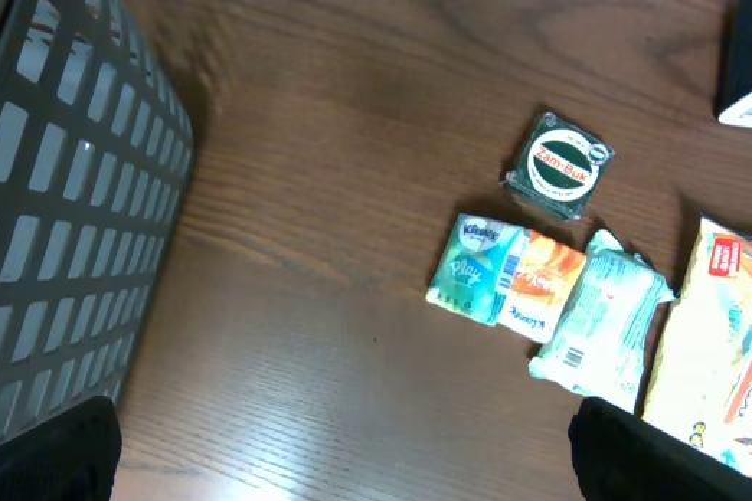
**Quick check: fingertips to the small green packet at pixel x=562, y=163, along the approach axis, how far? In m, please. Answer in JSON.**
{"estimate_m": 0.284}

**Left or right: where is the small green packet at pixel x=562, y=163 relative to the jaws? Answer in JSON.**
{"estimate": "right"}

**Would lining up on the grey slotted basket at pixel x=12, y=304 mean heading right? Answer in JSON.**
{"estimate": false}

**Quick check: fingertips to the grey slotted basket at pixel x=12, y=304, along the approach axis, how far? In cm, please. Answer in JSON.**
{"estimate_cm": 9.0}

